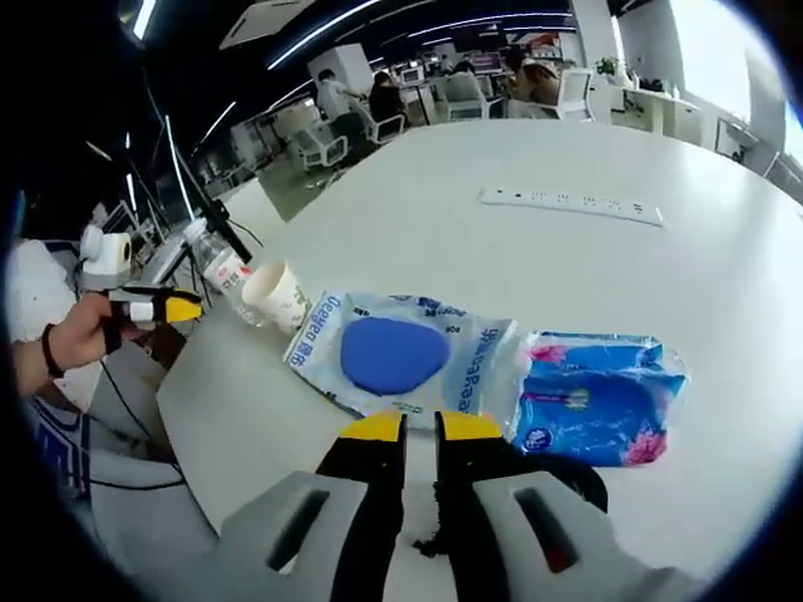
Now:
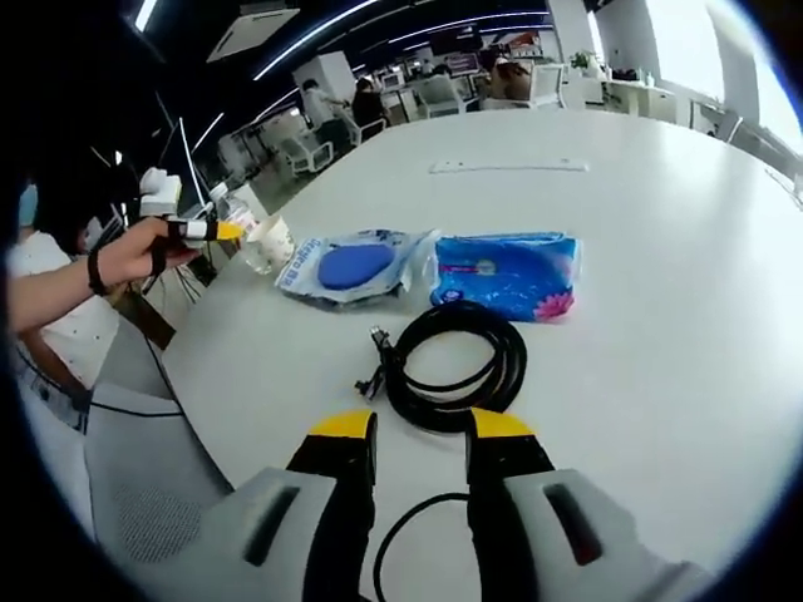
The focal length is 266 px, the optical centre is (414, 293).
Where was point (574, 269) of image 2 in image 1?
[673, 405]
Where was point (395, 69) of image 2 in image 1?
[413, 64]
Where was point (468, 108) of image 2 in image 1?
[492, 109]
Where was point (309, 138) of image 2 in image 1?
[323, 130]
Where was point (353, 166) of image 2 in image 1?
[375, 177]
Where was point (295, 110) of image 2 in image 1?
[309, 101]
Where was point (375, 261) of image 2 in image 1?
[424, 357]
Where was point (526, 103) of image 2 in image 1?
[553, 108]
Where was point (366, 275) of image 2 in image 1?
[413, 379]
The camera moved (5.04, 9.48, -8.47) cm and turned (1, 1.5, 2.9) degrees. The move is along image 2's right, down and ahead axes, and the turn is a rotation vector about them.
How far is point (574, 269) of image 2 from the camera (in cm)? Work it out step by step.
Match in image 1: (673, 405)
Lens distortion: too large to triangulate
Estimated depth ≈ 19.3 cm
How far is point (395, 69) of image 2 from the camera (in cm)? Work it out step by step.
Match in image 1: (413, 64)
Lens distortion: too large to triangulate
Estimated depth ≈ 262.5 cm
